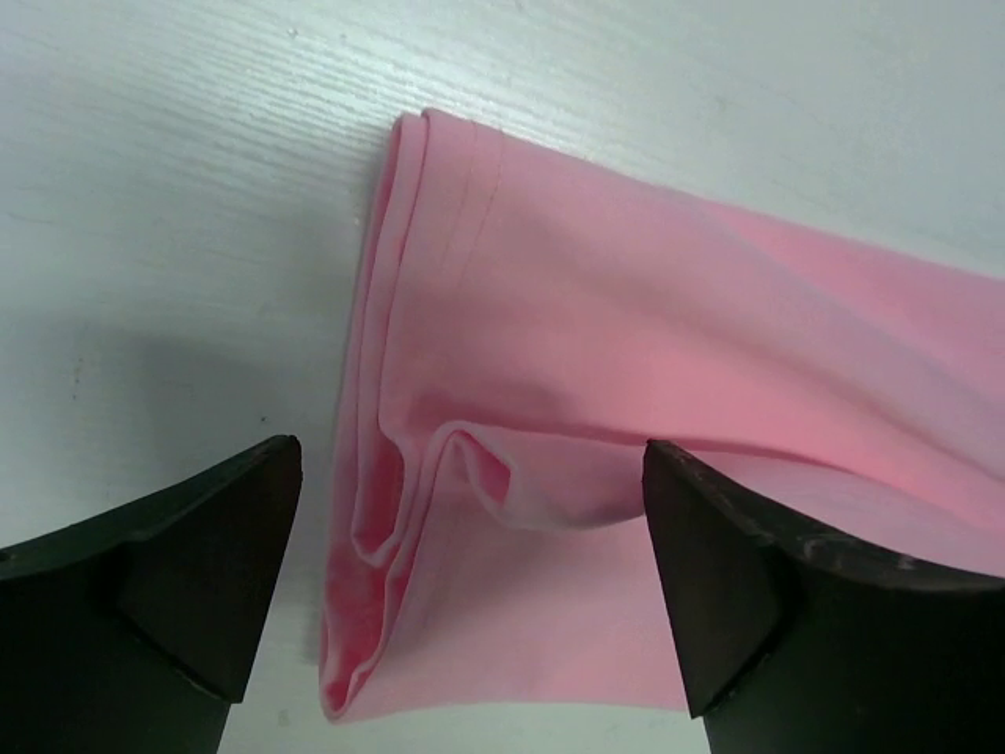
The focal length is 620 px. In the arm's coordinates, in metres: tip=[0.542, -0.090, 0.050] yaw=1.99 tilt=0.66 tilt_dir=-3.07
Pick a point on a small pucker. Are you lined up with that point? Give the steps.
Small pucker: at (490, 475)
Going straight down, the gripper lands at: (452, 426)
Offset right in the image: about 0.009 m
Offset up in the image: about -0.013 m
Image right, in the arm's axes = (cos(yaw), sin(yaw)) = (cos(1.99), sin(1.99)) = (-0.407, 0.913)
Image up, in the arm's axes = (-sin(yaw), cos(yaw)) = (-0.913, -0.407)
Move = offset right * image right + offset up * image up = 0.009 * (-0.407, 0.913) + (-0.013) * (-0.913, -0.407) = (0.008, 0.014) m
Goal = tip + move = (0.542, -0.090) + (0.008, 0.014) = (0.550, -0.076) m
Distance to move = sqrt(0.008^2 + 0.014^2) = 0.016 m
Lined up (within 0.02 m)? 0.016 < 0.02, so yes
